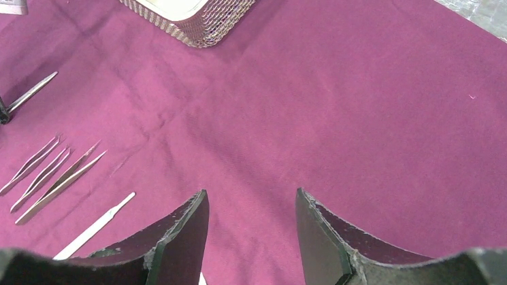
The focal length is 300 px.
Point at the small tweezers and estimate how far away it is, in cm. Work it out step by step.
Position in the image: (42, 178)
Edges: (10, 210), (70, 150)
Span in the image = sqrt((70 - 10)^2 + (210 - 150)^2) = 85 px
True span ≈ 9.6 cm
Depth = focal length * true span / span in the image = 300 * 9.6 / 85 = 33.9 cm
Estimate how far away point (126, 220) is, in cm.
30.8
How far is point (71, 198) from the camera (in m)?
0.327
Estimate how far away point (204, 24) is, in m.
0.298
